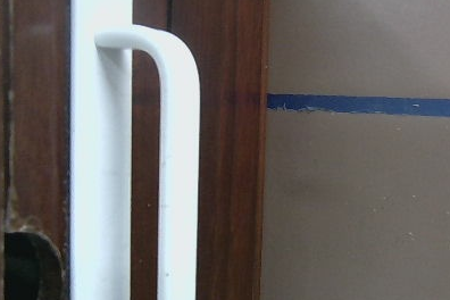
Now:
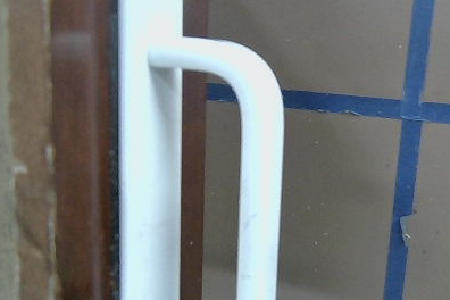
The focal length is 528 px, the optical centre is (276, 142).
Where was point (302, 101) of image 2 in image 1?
[438, 109]
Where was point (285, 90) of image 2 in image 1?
[419, 98]
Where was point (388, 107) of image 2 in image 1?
out of view
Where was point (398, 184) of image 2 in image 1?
out of view
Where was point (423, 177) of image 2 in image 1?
out of view
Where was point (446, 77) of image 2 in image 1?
out of view
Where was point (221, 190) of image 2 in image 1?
[354, 200]
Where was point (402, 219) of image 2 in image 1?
out of view
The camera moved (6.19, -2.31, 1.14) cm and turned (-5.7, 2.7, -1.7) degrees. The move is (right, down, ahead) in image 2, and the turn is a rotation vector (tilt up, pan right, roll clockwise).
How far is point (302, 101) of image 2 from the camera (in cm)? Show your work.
Same point in image 1: (438, 109)
Lens distortion: small
With the camera's turn undone = (438, 109) rotated by (5.7, -2.7, 1.7) degrees = (414, 61)
Parallax in x = 414 - 302 = 112 px
Pixels from centre = 414 - 276 = 138 px
Depth = (focal length · move right - pixels from centre · move ahead) / parallax = (528 · 6.19 - 138 · 1.14) / 112 = (3268.32 - 157.32) / 112 = 3111 / 112 = 27.8 cm
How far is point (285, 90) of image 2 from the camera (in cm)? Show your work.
Same point in image 1: (419, 98)
Lens distortion: small
With the camera's turn undone = (419, 98) rotated by (5.7, -2.7, 1.7) degrees = (396, 49)
Parallax in x = 396 - 285 = 111 px
Pixels from centre = 396 - 276 = 120 px
Depth = (focal length · move right - pixels from centre · move ahead) / parallax = (528 · 6.19 - 120 · 1.14) / 111 = (3268.32 - 136.8) / 111 = 3131.52 / 111 = 28.2 cm
